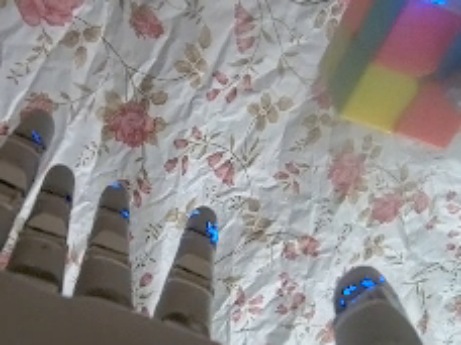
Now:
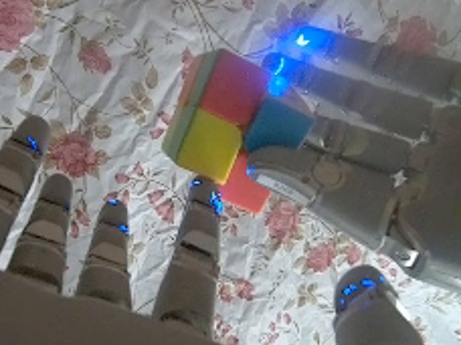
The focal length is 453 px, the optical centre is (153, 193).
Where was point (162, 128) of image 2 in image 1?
[218, 88]
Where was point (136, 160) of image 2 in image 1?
[193, 124]
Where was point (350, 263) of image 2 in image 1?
[418, 211]
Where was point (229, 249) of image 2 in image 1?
[291, 206]
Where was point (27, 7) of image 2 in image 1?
out of view
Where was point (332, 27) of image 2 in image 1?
out of view
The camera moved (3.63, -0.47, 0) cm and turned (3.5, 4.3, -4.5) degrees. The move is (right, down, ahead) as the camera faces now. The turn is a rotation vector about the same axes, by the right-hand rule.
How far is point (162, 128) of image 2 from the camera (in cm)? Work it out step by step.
Match in image 1: (218, 88)
Lens distortion: small, but non-square pixels can throw off triangulation
Depth ~ 60.5 cm
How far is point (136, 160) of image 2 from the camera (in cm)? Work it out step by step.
Match in image 1: (193, 124)
Lens distortion: small
With the camera's turn undone = (193, 124) rotated by (-3.5, -4.3, 4.5) degrees = (163, 154)
Parallax in x = 163 - 136 = 27 px
Pixels from centre = 163 - 153 = 10 px
Depth = (focal length * move right - pixels from centre * move ahead) / parallax = (453 * 3.63 - 10 * 0) / 27 = (1644.39 - 0) / 27 = 1644.39 / 27 = 60.9 cm
